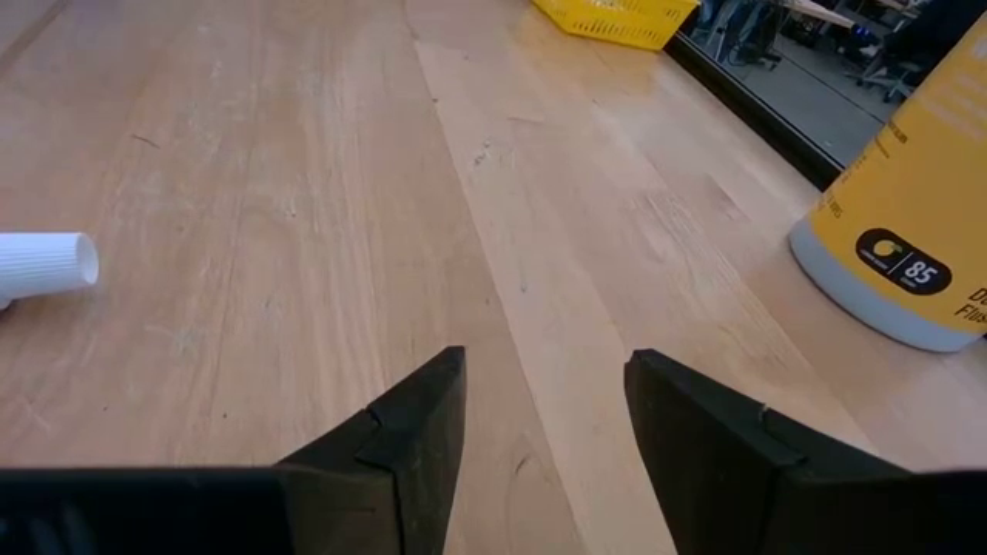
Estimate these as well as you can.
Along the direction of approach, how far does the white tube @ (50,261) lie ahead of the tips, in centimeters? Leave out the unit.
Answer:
2.8
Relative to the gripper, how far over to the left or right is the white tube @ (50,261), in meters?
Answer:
0.128 to the left
